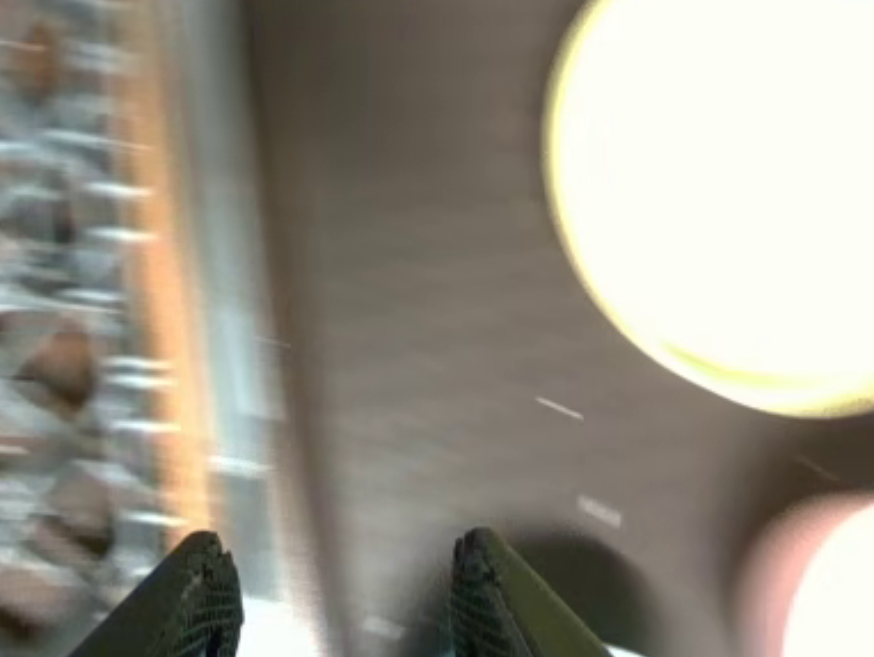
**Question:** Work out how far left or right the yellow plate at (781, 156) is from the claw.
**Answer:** Should be 18.3 centimeters right.

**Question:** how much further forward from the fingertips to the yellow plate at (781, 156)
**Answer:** Around 22.7 centimeters to go.

